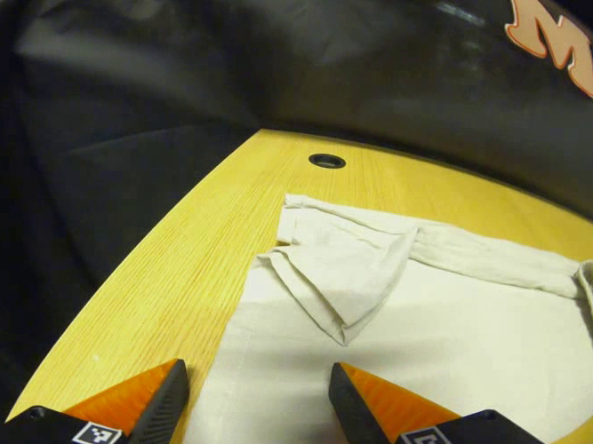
(1) what is distance between the surface at (89, 255) and the surface at (276, 261)
Solution: About 581 mm.
(2) I'd like to know which is nearer the camera: the surface at (33, 240) or the surface at (276, 261).
Solution: The surface at (276, 261).
(3) Can you see whether the surface at (89, 255) or the surface at (437, 91) is farther from the camera?
Solution: The surface at (89, 255).
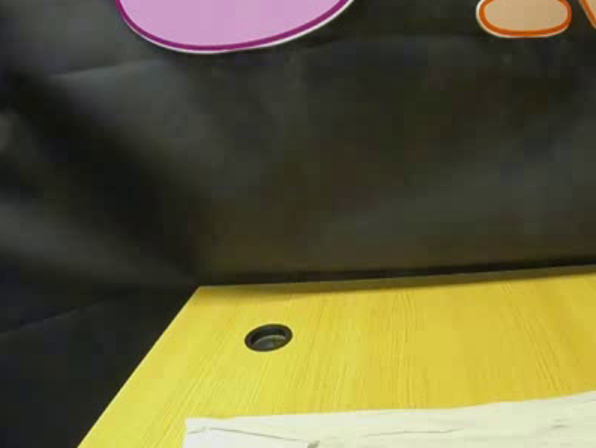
(4) what is distance between the surface at (550, 202) and the surface at (481, 8)
Solution: About 235 mm.
(5) I'd like to know which is nearer the camera: the surface at (218, 415) or the surface at (149, 381).
Solution: The surface at (218, 415).
(6) Can you see whether the surface at (48, 444) or the surface at (520, 124) is farther from the camera?
Solution: The surface at (48, 444).
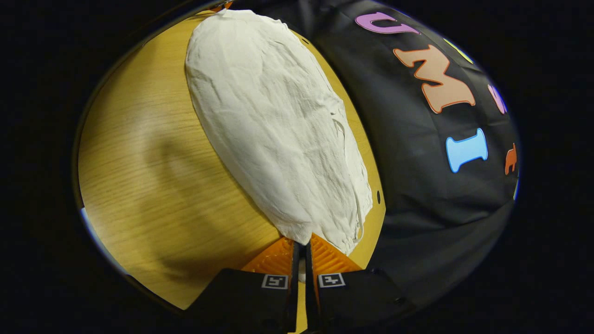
(7) what is distance between the surface at (377, 224) and the surface at (354, 89)
Solution: About 690 mm.
(8) I'd like to know which is nearer the camera: the surface at (390, 265) or the surface at (289, 236).
Solution: The surface at (289, 236).
(9) Can you see whether the surface at (377, 224) or the surface at (384, 139) is farther from the camera?
Solution: The surface at (384, 139).
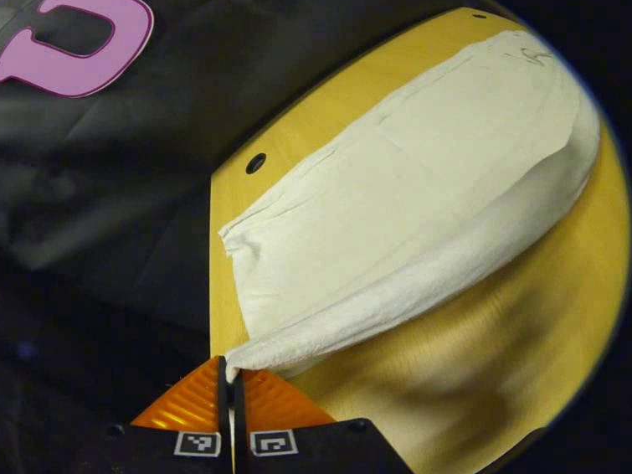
(10) what is distance between the surface at (84, 205) and the surface at (167, 297)
Solution: About 334 mm.
(11) I'd like to know which is nearer the camera: the surface at (84, 205) or the surface at (74, 165).
Solution: The surface at (74, 165).
(12) Can you see whether the surface at (167, 297) or the surface at (125, 394) is farther from the camera?
Solution: The surface at (167, 297).
